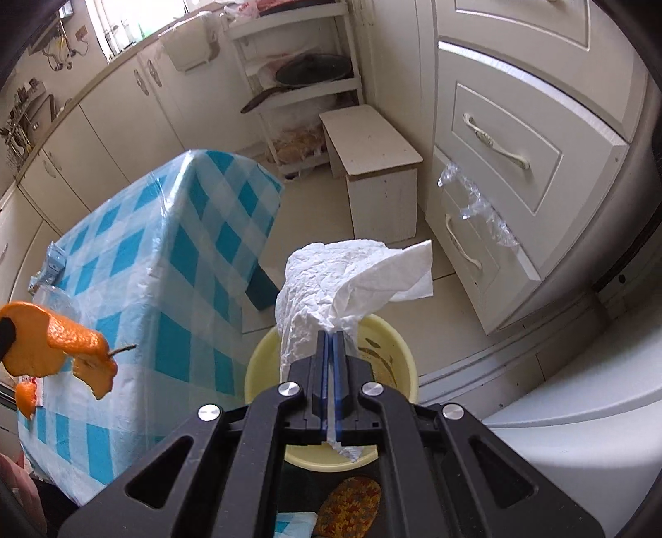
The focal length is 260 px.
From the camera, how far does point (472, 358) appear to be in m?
0.492

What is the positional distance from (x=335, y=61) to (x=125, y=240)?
829 millimetres

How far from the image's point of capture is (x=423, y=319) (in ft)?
1.839

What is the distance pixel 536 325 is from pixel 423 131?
545 mm

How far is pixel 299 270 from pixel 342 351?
6.8cm

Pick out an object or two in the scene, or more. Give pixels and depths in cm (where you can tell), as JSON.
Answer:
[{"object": "white tissue", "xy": [343, 277]}, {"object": "yellow bin", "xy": [396, 352], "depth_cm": 31.6}]

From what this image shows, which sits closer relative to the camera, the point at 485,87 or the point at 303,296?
the point at 303,296

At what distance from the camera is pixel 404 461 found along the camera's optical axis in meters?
0.047

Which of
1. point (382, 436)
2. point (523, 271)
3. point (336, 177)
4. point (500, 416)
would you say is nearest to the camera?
point (382, 436)

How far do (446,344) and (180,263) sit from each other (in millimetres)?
535

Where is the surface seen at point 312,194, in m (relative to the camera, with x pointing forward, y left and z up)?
(0.837, 0.066, 0.284)

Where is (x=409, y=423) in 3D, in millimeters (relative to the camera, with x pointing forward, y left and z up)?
(60, -22, -41)

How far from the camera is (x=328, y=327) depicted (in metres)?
0.121

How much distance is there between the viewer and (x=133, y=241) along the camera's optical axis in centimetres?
23.4

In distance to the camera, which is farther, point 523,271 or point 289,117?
point 289,117

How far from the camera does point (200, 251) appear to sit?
0.306 metres

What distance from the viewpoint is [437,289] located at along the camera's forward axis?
591 millimetres

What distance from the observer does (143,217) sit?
25.3 cm
